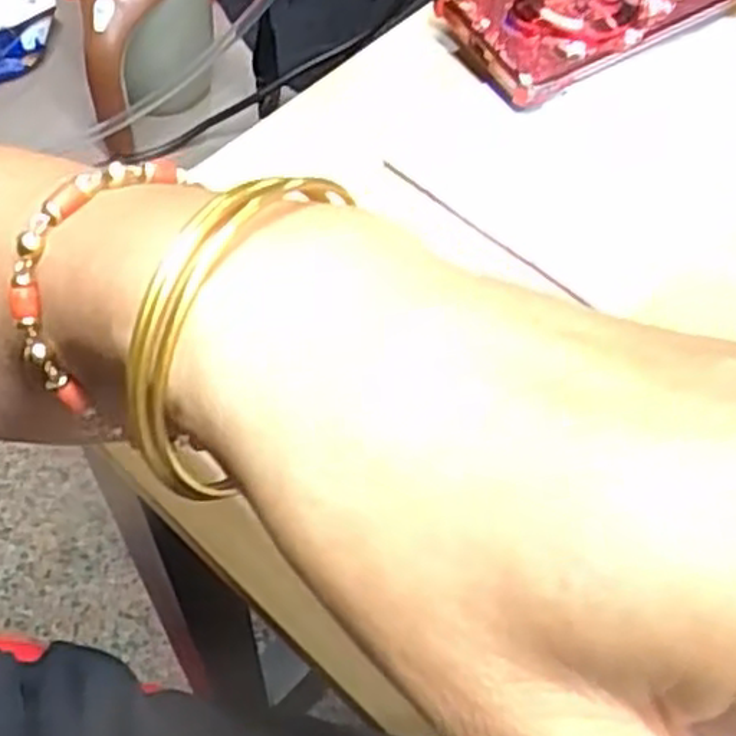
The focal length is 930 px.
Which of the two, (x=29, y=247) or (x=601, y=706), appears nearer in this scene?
(x=601, y=706)

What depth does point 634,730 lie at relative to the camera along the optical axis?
0.11 m

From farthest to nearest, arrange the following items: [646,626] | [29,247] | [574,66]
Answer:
[574,66]
[29,247]
[646,626]

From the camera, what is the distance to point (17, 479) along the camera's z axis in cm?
111.0

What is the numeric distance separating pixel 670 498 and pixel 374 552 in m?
0.04

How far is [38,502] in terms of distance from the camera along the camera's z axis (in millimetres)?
1096

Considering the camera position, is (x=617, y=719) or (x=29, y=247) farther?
(x=29, y=247)

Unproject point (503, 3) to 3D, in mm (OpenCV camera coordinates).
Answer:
(63, -172, 455)

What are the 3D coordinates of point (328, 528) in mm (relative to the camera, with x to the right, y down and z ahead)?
(-5, 21, 120)

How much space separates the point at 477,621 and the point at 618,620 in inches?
0.66

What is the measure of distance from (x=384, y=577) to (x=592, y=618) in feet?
0.09

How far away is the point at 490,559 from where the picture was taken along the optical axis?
4.26 inches

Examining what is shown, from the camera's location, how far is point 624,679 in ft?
0.35

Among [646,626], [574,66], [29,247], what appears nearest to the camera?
[646,626]

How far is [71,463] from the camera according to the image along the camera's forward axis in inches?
44.00

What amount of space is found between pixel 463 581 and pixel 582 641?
1.5cm

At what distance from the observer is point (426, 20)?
0.48 m

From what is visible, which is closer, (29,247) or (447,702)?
(447,702)

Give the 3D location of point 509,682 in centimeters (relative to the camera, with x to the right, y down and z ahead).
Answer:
(1.7, 3.8, 11.2)

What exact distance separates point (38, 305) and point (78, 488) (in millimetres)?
982

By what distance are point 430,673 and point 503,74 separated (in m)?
0.37

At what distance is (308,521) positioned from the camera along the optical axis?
121mm

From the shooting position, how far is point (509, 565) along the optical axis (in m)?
0.11
